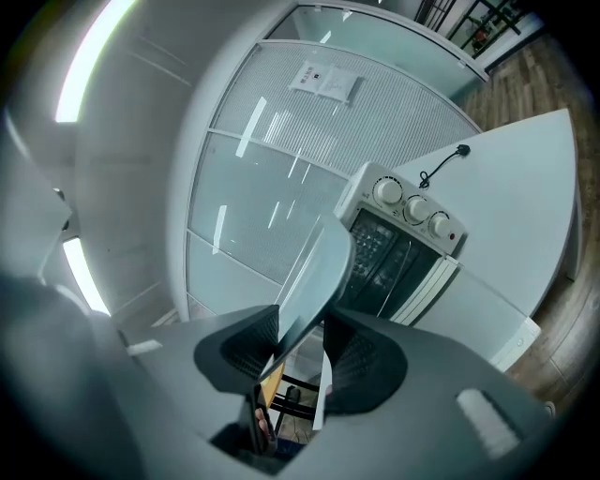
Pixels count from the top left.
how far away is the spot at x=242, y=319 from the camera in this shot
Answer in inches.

About 2.4 in

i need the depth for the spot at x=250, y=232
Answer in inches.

About 48.6 in

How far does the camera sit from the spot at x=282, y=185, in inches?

About 41.2 in

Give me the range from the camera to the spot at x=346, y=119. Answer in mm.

About 794 mm

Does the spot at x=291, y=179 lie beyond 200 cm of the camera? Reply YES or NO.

NO

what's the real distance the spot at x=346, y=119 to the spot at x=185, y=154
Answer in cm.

About 169.6 cm

